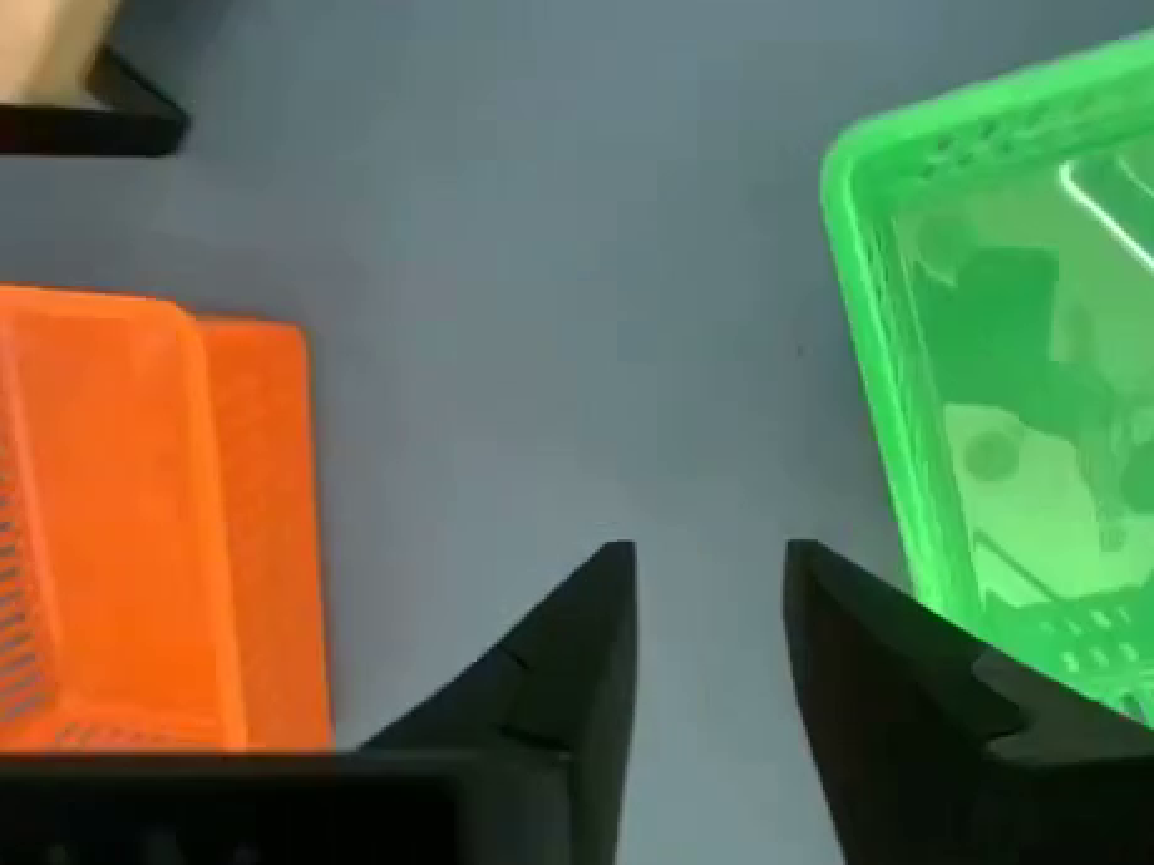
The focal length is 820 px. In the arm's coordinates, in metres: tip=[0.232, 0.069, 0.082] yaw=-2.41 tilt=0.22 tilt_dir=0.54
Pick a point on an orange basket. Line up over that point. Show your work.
Orange basket: at (91, 605)
Going straight down, the gripper lands at: (780, 421)
Offset right in the picture ≈ -0.196 m
Offset up in the picture ≈ -0.064 m
Picture right, in the arm's axes = (cos(yaw), sin(yaw)) = (cos(-2.41), sin(-2.41)) = (-0.744, -0.668)
Picture up, in the arm's axes = (-sin(yaw), cos(yaw)) = (0.668, -0.744)
Move = offset right × picture right + offset up × picture up = -0.196 × (-0.744, -0.668) + (-0.064) × (0.668, -0.744) = (0.103, 0.179) m
Target = tip + move = (0.232, 0.069) + (0.103, 0.179) = (0.335, 0.248) m
Distance to move = √(0.103² + 0.179²) = 0.207 m
Lined up before the move (within 0.02 m)? 0.207 ≥ 0.02, so no
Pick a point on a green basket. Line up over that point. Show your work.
Green basket: at (1145, 229)
Going straight down, the gripper lands at: (780, 421)
Offset right in the picture ≈ 0.071 m
Offset up in the picture ≈ 0.045 m
Picture right, in the arm's axes = (cos(yaw), sin(yaw)) = (cos(-2.41), sin(-2.41)) = (-0.744, -0.668)
Picture up, in the arm's axes = (-sin(yaw), cos(yaw)) = (0.668, -0.744)
Move = offset right × picture right + offset up × picture up = 0.071 × (-0.744, -0.668) + 0.045 × (0.668, -0.744) = (-0.023, -0.081) m
Target = tip + move = (0.232, 0.069) + (-0.023, -0.081) = (0.209, -0.012) m
Distance to move = √((-0.023)² + (-0.081)²) = 0.084 m
Lined up before the move (within 0.02 m)? 0.084 ≥ 0.02, so no
